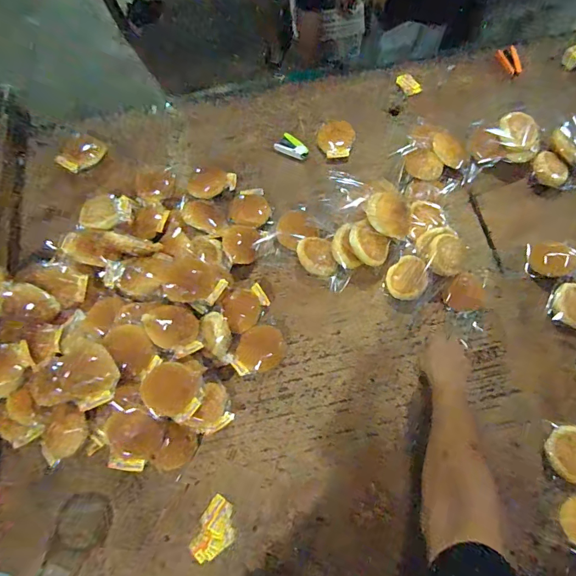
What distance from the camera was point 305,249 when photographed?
86.5 cm

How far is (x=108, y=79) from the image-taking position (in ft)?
3.705

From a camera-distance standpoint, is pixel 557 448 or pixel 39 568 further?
pixel 39 568

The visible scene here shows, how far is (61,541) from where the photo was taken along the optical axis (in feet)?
2.566

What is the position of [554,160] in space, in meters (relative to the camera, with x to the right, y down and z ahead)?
(0.626, -0.298, 0.840)

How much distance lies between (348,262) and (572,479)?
1.872 ft

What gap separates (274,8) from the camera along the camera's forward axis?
112.9cm

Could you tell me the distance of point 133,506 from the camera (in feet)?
2.567

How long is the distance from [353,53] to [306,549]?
1.355m

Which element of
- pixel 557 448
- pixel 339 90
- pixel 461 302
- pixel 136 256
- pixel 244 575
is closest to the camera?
pixel 557 448

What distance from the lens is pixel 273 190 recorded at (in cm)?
99.9

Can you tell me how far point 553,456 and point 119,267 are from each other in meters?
0.904

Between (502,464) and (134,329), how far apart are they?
28.48 inches

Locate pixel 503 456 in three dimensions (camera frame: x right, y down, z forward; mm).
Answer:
(402, 312, 683)

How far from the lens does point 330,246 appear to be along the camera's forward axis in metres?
0.860

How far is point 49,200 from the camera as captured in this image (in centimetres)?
109.9

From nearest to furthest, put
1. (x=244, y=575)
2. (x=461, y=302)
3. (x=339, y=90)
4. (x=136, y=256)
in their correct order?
(x=244, y=575)
(x=461, y=302)
(x=136, y=256)
(x=339, y=90)

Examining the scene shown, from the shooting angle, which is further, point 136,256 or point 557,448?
point 136,256

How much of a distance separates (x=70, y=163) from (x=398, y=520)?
3.562ft

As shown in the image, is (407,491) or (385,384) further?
(385,384)

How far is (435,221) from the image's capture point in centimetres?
82.7

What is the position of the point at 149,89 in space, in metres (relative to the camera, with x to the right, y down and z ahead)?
(-0.342, -0.517, 1.132)

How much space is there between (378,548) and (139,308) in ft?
2.004
